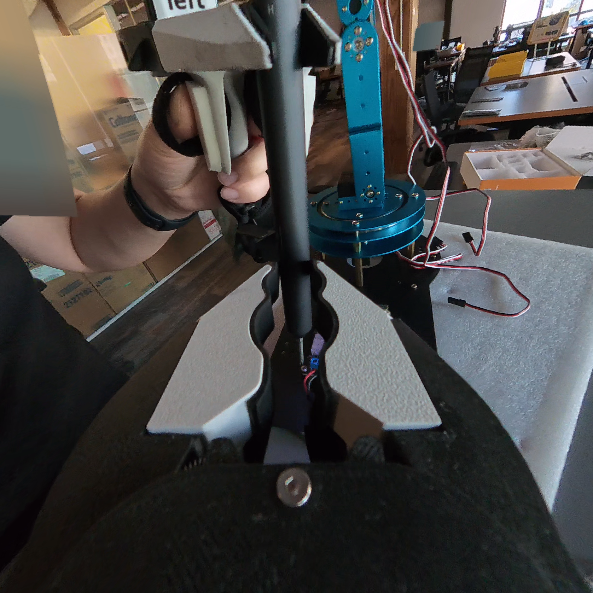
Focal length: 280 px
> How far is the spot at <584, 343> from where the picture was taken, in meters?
~0.204 m.
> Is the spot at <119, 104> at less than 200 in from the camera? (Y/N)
Y.
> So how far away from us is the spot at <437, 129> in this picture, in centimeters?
~232.6 cm.
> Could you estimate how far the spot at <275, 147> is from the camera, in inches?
~4.2 in.
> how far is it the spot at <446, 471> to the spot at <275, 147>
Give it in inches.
~4.4 in.
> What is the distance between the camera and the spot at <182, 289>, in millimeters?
~2407 mm.
